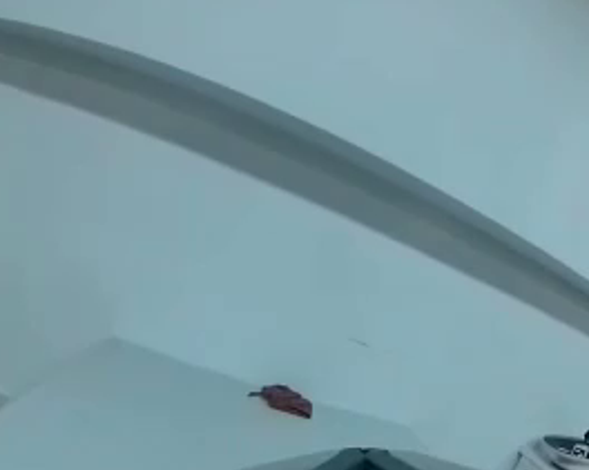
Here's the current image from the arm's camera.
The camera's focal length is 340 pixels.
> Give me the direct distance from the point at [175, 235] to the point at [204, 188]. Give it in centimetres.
13.9 cm.
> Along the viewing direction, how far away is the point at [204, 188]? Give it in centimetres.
86.9 cm.
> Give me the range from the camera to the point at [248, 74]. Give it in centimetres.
74.1 cm.
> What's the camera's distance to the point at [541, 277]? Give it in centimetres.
91.2 cm.
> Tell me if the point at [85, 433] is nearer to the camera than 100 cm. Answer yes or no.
Yes.
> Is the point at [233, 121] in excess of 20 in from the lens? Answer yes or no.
Yes.
